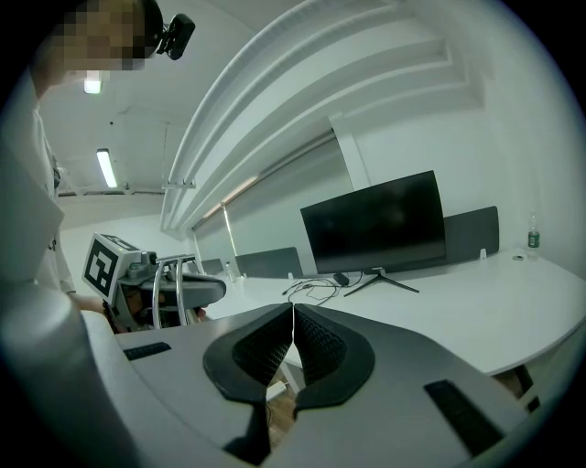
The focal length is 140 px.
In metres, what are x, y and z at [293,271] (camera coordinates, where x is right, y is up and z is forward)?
(-0.003, -0.279, 0.983)

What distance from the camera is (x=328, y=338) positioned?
65mm

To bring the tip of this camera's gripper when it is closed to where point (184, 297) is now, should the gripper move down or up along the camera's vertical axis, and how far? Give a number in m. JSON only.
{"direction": "down", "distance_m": 0.019}

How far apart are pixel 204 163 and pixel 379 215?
6.426 feet

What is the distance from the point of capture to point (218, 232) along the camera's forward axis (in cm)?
211.1

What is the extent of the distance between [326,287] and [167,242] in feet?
13.646

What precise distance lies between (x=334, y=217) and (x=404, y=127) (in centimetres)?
65.2

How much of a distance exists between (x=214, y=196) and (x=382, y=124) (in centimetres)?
195.3

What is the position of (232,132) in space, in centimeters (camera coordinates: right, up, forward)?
(-59.7, 98.4, 109.8)

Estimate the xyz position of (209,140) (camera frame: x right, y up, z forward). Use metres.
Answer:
(-0.701, 0.775, 0.914)

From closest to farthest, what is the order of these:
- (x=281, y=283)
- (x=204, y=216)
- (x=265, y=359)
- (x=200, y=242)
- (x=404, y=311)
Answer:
(x=265, y=359)
(x=404, y=311)
(x=281, y=283)
(x=204, y=216)
(x=200, y=242)

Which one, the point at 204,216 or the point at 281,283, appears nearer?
the point at 281,283

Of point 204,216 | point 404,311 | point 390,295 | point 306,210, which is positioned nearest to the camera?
point 404,311

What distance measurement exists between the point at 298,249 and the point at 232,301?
2.266ft

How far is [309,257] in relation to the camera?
119.4 centimetres

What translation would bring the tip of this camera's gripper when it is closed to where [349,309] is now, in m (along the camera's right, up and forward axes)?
(0.232, -0.256, 0.394)

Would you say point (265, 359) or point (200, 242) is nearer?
point (265, 359)

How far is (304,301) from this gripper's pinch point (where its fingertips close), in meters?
0.640

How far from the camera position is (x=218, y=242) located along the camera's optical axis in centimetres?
217.7

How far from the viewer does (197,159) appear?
1094mm

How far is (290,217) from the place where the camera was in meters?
1.244

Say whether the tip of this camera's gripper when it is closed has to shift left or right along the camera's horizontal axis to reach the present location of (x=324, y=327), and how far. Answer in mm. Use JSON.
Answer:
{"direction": "right", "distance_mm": 24}

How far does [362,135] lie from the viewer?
65.6 cm

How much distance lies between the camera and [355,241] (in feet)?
1.895

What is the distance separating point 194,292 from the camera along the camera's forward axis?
0.439 ft

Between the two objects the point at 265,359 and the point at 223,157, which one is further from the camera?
the point at 223,157

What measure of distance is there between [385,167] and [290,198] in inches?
31.03
